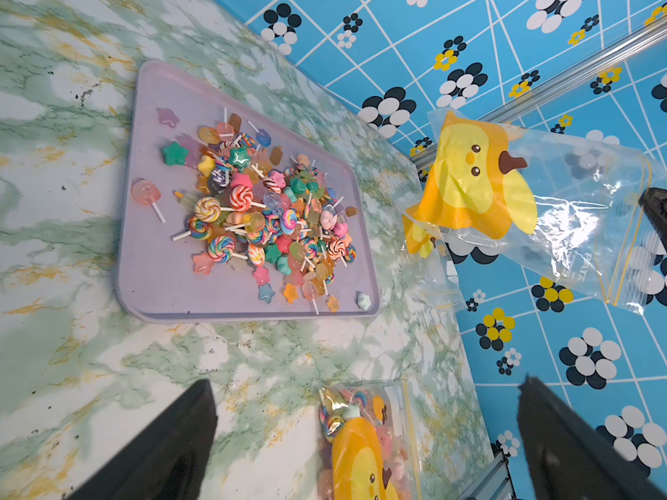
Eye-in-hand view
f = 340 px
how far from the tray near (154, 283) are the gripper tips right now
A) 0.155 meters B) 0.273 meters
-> B)
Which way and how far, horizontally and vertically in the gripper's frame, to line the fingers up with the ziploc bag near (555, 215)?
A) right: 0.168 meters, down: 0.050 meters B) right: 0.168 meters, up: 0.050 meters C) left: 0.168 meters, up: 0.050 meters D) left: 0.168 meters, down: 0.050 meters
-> A)
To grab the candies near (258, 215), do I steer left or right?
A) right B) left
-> B)
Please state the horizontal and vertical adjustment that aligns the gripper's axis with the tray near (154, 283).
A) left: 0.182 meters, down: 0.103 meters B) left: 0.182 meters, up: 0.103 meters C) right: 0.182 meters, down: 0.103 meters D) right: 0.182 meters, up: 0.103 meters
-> A)
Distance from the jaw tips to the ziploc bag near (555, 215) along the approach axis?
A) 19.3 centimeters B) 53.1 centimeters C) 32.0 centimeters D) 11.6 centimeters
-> A)
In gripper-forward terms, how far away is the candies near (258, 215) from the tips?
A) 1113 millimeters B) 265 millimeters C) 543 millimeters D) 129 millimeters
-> B)
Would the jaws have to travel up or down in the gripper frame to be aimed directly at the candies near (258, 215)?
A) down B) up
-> A)
